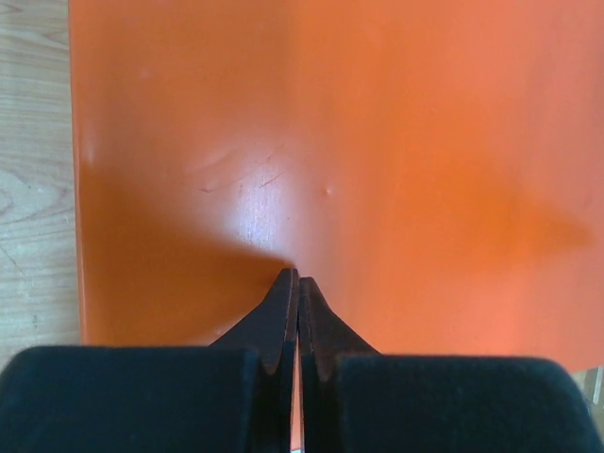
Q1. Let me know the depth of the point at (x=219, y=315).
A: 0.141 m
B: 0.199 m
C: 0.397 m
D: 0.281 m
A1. A

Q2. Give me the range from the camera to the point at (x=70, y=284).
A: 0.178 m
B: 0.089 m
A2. A

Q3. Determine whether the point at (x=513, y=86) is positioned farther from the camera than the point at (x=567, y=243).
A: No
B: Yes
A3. A

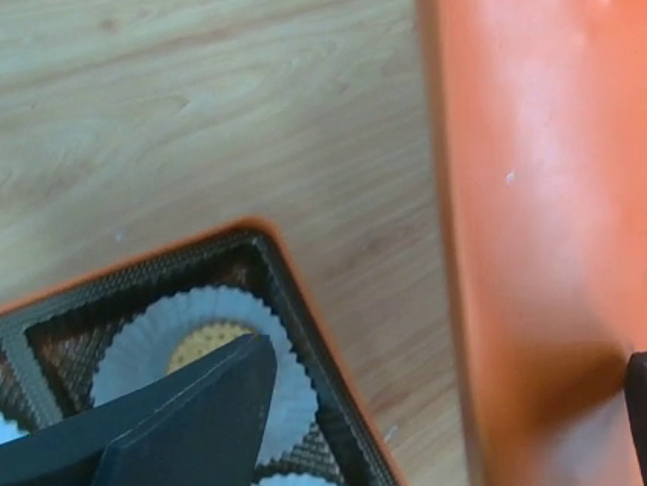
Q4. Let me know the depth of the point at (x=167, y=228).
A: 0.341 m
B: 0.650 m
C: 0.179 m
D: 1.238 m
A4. A

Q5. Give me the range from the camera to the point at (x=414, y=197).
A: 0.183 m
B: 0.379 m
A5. B

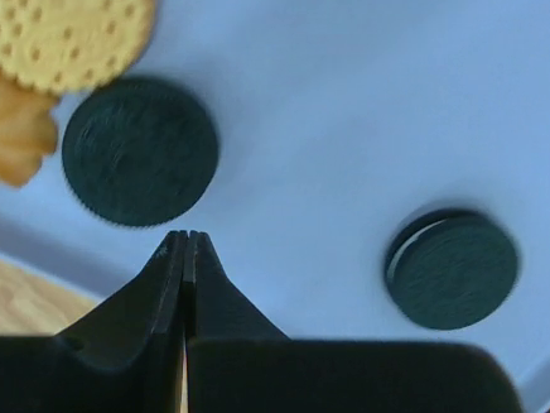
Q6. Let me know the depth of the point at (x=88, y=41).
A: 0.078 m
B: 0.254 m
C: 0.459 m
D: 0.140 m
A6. D

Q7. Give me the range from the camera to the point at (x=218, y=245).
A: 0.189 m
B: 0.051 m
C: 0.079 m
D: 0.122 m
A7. A

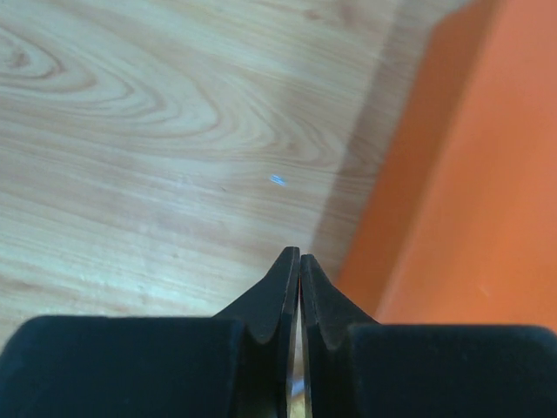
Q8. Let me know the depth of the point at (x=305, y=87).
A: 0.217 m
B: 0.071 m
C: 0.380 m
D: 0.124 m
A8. A

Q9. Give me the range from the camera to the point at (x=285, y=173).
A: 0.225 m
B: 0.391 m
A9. A

